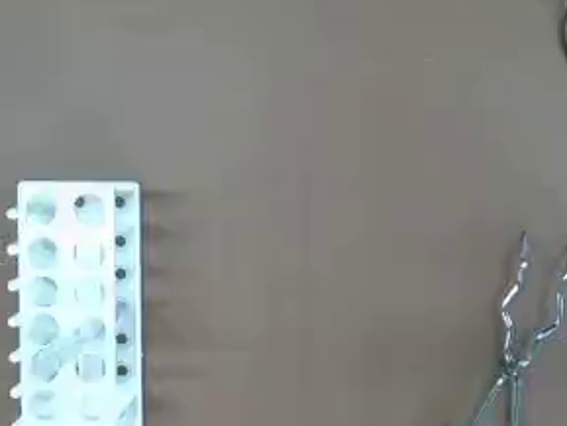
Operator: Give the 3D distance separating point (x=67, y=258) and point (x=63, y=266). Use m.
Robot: Around 0.006 metres.
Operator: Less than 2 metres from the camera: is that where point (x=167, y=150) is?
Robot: Yep.
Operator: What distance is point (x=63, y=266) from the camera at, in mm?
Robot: Around 555 millimetres.
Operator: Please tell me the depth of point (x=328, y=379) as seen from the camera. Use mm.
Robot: Around 652 millimetres.
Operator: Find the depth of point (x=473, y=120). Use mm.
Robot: Around 637 millimetres.
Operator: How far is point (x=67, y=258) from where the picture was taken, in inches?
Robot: Around 21.8 inches.
